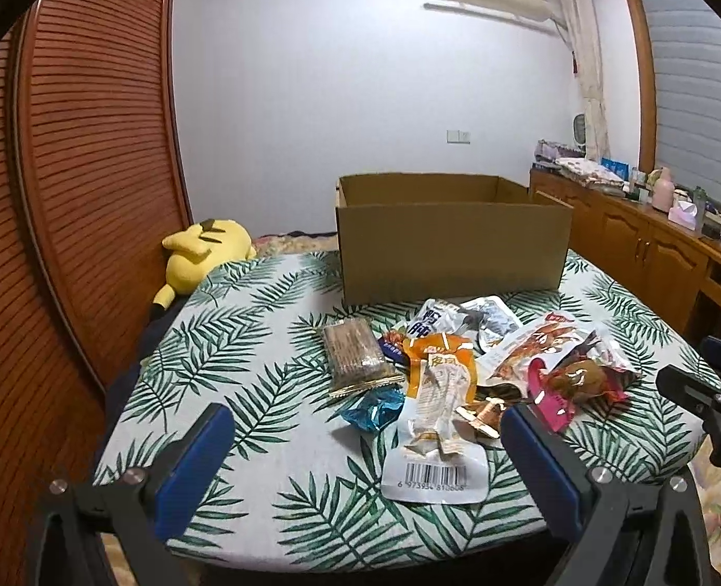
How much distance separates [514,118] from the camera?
1.851 m

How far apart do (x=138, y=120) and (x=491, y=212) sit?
1.044 meters

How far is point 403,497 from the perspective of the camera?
0.171 meters

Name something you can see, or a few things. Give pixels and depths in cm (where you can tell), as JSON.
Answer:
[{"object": "brown biscuit pack", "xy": [353, 356], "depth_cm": 27.3}, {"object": "leaf-print table", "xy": [267, 385], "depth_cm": 27.5}, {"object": "open cardboard box", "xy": [449, 245], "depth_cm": 35.6}, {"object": "slatted wooden wardrobe", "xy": [86, 177]}, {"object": "yellow plush toy", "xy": [200, 255], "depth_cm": 89.1}, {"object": "barcode", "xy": [436, 475], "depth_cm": 17.8}]

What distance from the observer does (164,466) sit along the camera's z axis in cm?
6.4

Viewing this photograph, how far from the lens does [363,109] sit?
1.803m

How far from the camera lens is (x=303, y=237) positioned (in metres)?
1.427

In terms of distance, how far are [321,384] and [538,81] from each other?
2.552 m

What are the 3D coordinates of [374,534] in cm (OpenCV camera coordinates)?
(0.7, 14.4, 15.1)

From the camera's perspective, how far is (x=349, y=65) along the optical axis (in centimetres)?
164.5

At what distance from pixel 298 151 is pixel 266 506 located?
80.90 inches

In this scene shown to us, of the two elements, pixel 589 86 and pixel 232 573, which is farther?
pixel 589 86

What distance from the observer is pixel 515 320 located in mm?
330

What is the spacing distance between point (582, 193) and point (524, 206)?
169.4 centimetres

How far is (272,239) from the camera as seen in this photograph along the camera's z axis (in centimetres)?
138.4

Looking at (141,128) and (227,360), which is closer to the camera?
(227,360)

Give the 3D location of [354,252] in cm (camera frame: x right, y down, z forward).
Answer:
(-0.6, -4.5, 35.4)

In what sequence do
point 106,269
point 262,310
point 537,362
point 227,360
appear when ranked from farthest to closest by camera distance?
point 106,269 > point 262,310 > point 227,360 > point 537,362
